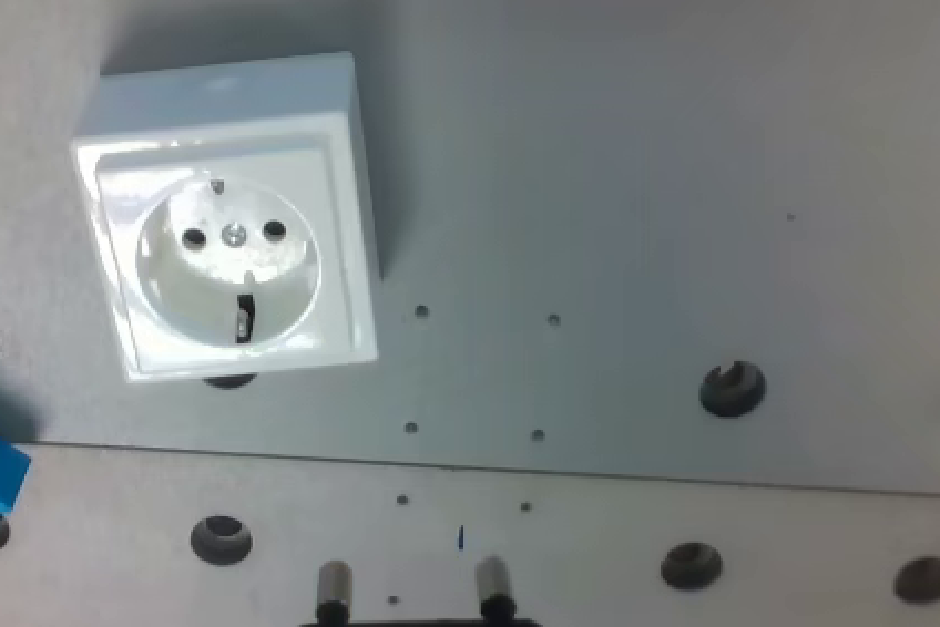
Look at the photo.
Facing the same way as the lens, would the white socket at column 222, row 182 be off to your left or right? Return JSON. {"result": "left"}
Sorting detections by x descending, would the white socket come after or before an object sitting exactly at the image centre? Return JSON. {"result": "after"}
